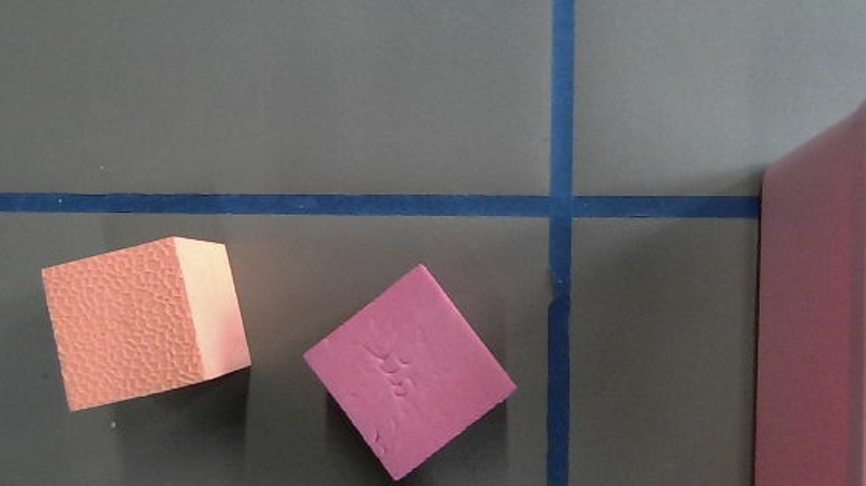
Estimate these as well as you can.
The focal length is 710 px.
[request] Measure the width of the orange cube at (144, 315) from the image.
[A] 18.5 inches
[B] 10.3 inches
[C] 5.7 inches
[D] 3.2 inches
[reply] [D]
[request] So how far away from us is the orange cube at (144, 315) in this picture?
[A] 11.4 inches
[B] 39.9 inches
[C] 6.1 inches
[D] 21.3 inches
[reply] [A]
